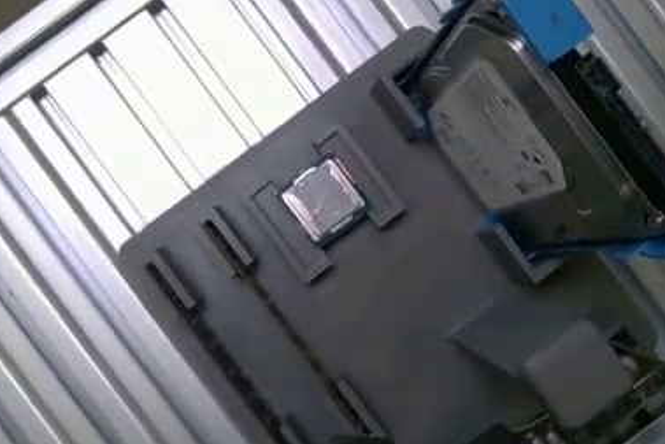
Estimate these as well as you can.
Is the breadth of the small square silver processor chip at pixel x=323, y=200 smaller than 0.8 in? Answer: No
